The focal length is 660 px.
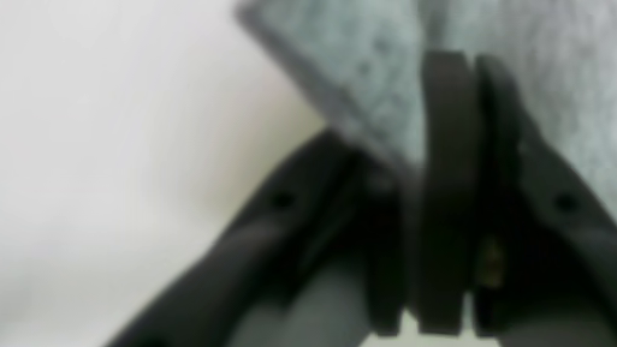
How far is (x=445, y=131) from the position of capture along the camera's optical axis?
3.73 inches

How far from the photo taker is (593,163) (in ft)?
0.46

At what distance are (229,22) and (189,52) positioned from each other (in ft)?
0.04

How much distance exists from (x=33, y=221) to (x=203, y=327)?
83 millimetres

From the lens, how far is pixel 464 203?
0.305ft

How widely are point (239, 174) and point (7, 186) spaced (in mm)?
44

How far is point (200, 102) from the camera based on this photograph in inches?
5.64

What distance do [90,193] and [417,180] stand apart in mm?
75

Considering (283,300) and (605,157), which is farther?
(605,157)

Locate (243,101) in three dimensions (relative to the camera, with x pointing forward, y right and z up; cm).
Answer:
(14.4, -1.3, 1.6)

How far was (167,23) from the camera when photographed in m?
0.14

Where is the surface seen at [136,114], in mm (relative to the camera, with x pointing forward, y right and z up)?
(143, -34, 12)

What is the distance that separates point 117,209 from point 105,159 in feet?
0.04

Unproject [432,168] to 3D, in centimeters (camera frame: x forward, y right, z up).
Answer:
(9.4, 1.8, 0.1)

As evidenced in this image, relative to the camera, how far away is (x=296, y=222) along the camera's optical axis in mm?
87

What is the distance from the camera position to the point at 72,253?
0.14 meters

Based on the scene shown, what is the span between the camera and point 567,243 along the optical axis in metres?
0.08

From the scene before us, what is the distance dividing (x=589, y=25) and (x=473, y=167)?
7.3cm

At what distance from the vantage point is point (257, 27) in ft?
0.47
